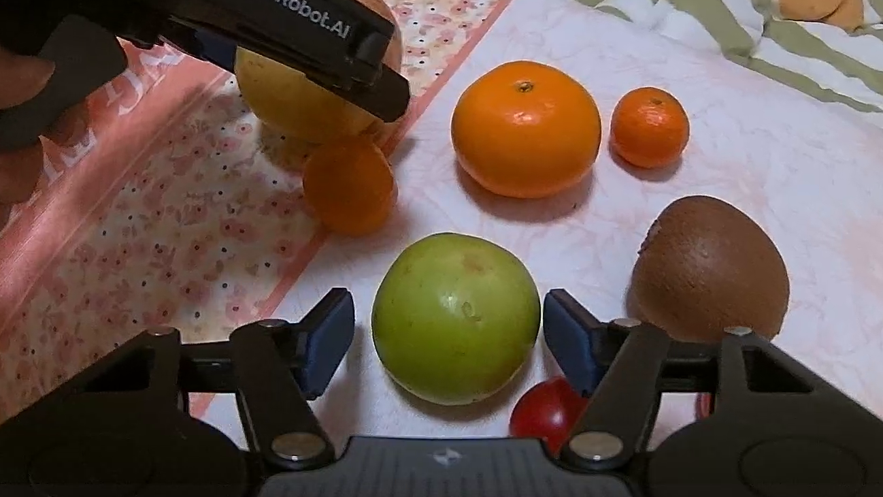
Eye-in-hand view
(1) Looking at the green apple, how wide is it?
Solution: My estimate is 44 millimetres.
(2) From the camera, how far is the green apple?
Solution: The depth is 119 millimetres.
